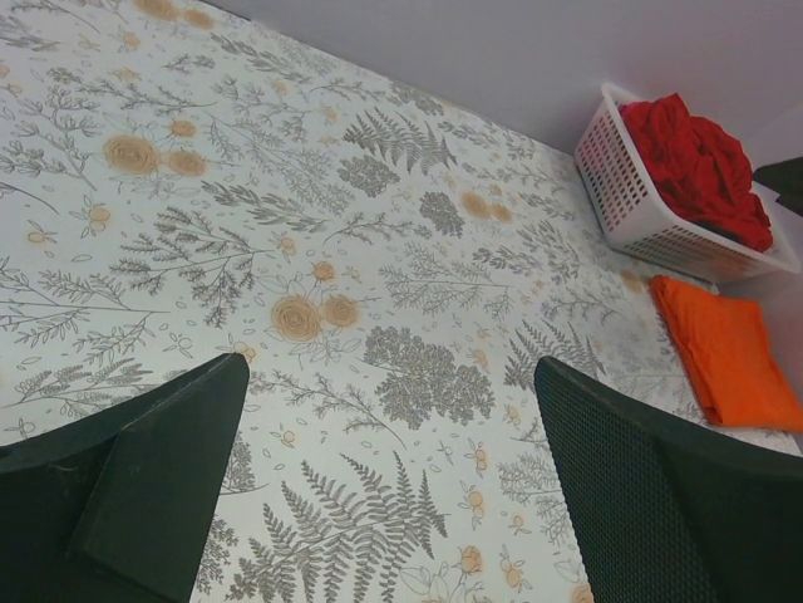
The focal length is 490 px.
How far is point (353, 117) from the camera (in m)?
0.547
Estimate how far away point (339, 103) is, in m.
0.546
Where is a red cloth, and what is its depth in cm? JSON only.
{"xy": [698, 166], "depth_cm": 65.3}
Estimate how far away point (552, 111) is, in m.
0.741
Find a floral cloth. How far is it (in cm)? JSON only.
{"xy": [218, 189], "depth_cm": 40.8}
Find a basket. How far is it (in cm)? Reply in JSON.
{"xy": [636, 220], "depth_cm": 62.7}
